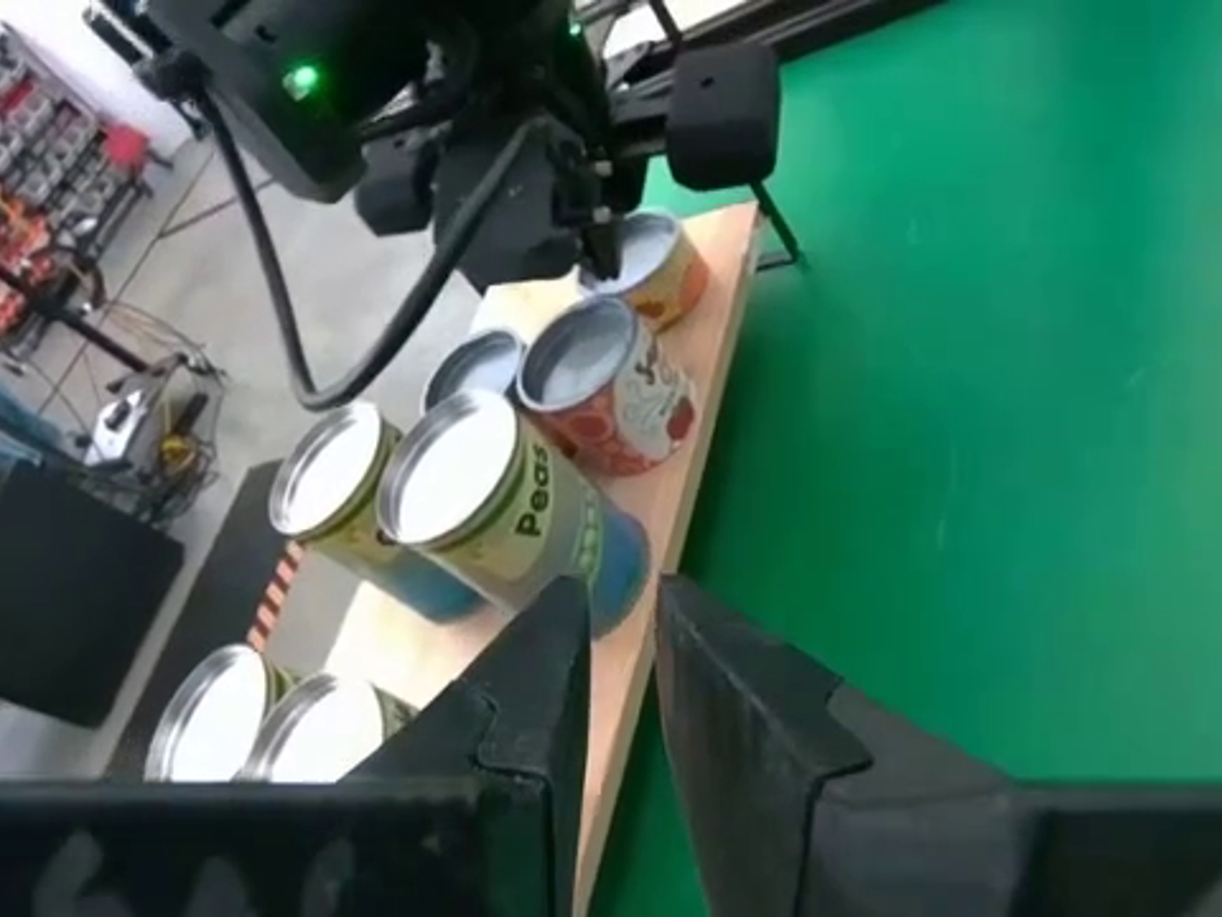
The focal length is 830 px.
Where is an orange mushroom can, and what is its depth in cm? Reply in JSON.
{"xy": [604, 390], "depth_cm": 34.5}
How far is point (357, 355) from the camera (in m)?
2.68
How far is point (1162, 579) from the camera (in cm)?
27.4
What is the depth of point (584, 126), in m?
0.32
